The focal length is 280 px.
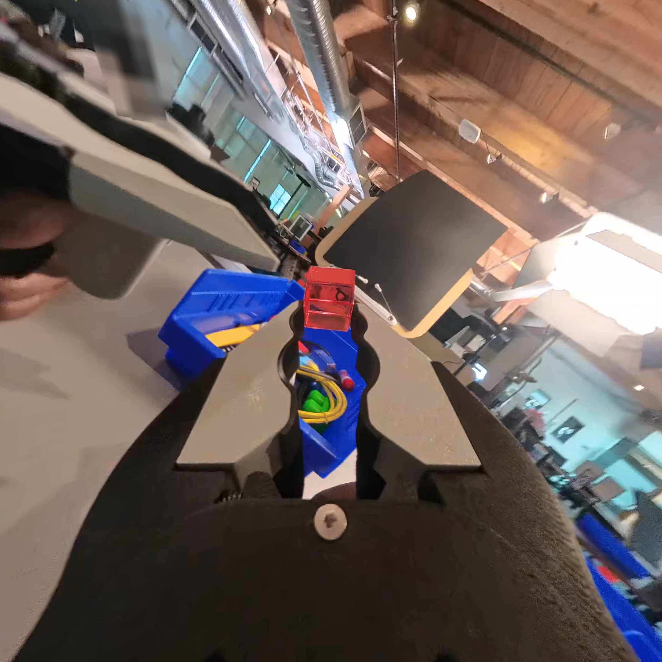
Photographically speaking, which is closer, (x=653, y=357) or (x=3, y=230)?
(x=3, y=230)

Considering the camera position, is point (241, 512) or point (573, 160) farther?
point (573, 160)

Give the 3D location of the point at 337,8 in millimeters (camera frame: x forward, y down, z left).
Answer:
(3268, -3799, -75)

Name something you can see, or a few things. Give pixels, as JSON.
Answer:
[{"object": "clear red cube", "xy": [329, 302]}]

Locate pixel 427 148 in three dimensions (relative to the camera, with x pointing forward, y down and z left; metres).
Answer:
(4.275, -2.810, -1.478)

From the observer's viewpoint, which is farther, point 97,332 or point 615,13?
point 615,13

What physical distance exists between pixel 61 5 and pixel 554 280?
11.241 ft

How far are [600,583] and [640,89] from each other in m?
2.76

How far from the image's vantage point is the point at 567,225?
3657 mm

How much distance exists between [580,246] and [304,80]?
6.17 m

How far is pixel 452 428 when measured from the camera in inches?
2.85

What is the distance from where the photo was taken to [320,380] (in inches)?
15.65

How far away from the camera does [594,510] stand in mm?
3384

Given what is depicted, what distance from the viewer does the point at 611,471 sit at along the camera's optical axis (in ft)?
14.37

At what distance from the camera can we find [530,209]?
392.0 centimetres

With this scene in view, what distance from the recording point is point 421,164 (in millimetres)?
4949

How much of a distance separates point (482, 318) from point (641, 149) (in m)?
2.44

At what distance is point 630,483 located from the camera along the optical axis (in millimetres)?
4243
